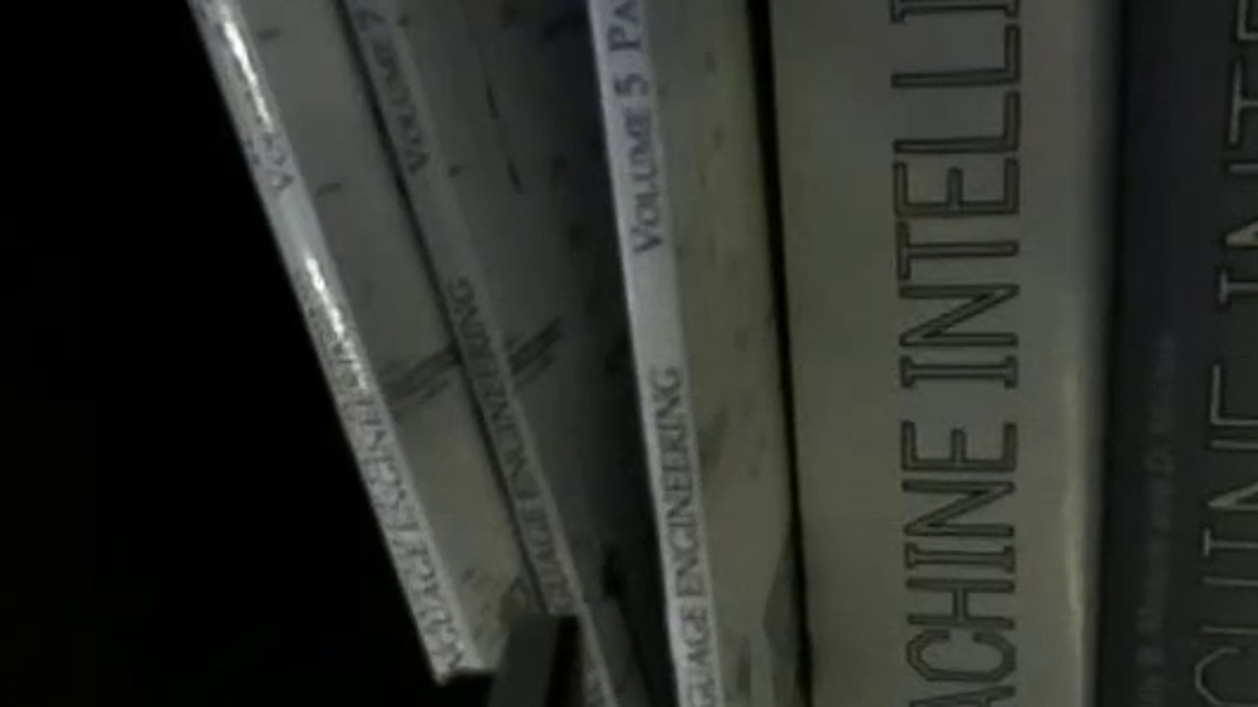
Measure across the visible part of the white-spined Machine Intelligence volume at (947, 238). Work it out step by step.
True span ≈ 4.1 cm
Opposite edges: (782, 238), (1109, 238)
Span in pixels = 1109 - 782 = 327 px
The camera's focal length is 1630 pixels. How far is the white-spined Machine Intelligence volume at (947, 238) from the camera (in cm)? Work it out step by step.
Distance from the camera = focal length · true span / span in pixels = 1630 · 4.1 / 327 = 20.4 cm
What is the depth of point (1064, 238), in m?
0.201
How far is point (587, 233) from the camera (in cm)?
20.3
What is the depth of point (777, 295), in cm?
21.8
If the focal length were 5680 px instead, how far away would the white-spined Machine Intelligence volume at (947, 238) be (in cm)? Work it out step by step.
Distance from the camera = focal length · true span / span in pixels = 5680 · 4.1 / 327 = 71.2 cm
